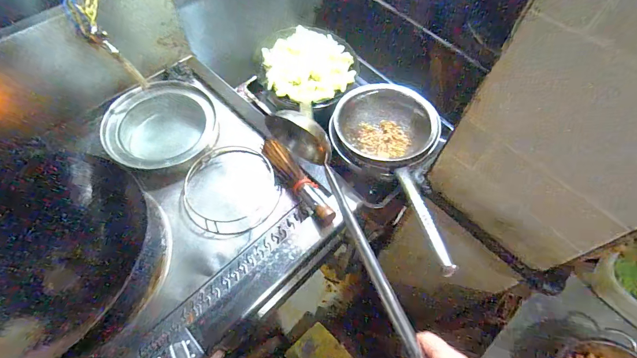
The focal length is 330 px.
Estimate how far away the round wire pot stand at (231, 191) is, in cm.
86.9
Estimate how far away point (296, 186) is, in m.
0.809
